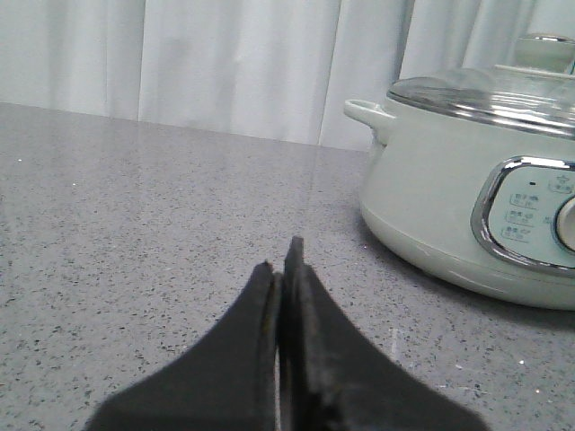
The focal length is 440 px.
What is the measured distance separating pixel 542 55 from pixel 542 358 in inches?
9.08

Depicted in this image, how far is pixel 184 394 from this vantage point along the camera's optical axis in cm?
6.0

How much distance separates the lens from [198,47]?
0.720 m

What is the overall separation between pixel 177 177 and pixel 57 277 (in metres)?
0.237

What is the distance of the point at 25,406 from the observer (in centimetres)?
19.2

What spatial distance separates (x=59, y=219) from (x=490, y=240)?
0.332m

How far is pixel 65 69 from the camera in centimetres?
73.4

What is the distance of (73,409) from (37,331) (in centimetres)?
6.2

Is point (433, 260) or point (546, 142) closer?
point (546, 142)

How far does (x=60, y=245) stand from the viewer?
1.074 ft

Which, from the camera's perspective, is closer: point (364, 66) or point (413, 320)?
point (413, 320)

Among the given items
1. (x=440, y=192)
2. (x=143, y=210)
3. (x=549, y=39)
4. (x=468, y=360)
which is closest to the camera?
(x=468, y=360)

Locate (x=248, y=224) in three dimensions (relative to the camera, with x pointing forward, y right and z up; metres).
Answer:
(0.410, -0.037, -0.027)

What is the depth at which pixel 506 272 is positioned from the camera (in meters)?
0.301

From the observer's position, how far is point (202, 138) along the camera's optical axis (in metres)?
0.709

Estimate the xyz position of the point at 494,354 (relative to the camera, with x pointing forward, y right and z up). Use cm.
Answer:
(27.1, 12.6, -9.7)

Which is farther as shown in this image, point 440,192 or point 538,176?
point 440,192

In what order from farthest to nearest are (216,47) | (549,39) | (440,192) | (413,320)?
1. (216,47)
2. (549,39)
3. (440,192)
4. (413,320)

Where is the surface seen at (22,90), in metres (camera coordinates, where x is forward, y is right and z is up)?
(0.747, -0.446, 0.177)

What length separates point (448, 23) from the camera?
701mm

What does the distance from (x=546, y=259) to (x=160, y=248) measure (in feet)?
0.891

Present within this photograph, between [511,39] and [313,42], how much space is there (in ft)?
1.033

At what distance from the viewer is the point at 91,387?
0.678ft
